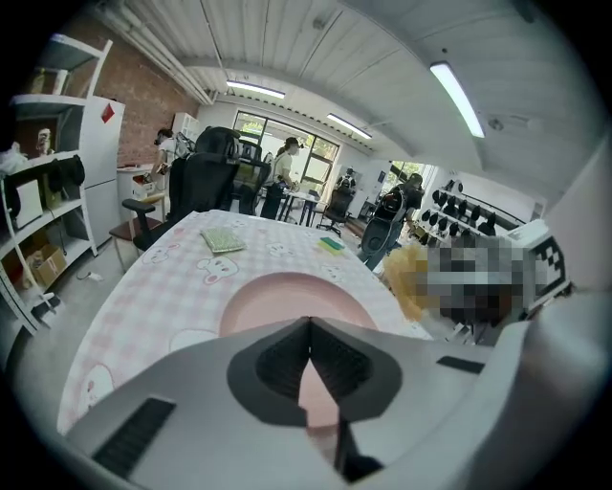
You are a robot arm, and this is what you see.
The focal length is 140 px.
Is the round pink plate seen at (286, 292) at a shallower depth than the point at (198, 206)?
yep

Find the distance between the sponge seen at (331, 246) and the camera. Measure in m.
The sponge seen at (331, 246) sits about 0.514 metres away.

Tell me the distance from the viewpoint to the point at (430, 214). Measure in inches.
81.6 inches, roughly.

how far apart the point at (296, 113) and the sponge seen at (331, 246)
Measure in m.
About 4.620 metres.

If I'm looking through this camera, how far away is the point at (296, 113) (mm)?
3201 millimetres from the camera.

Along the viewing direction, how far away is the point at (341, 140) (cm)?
Looks like 377.5 centimetres.

